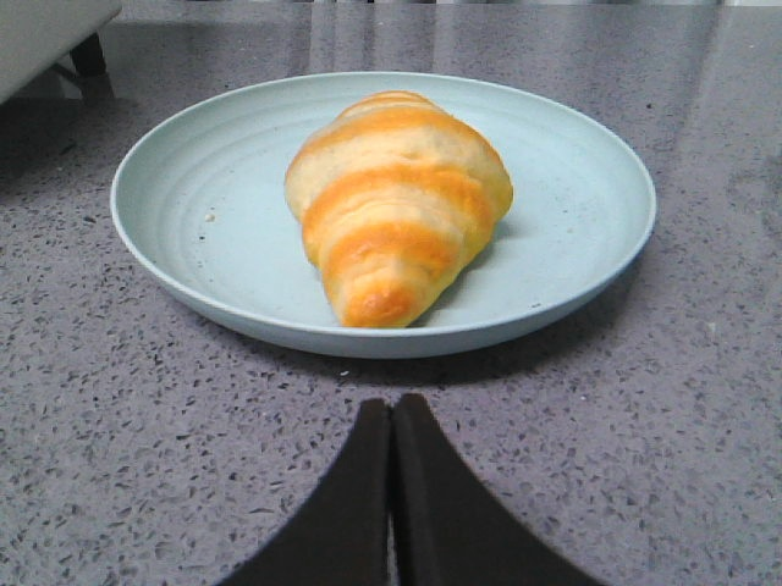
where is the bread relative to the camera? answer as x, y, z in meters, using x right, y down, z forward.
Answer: (0.001, -0.029, 0.195)
